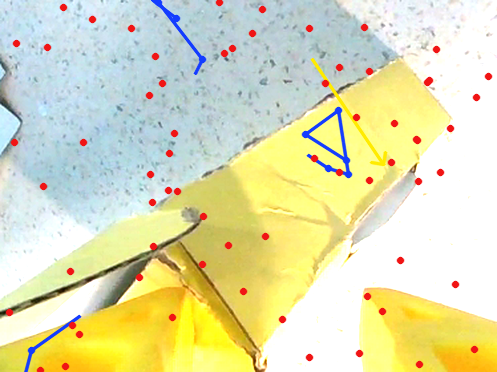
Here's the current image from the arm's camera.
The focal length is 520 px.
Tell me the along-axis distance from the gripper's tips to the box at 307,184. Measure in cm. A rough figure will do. 3
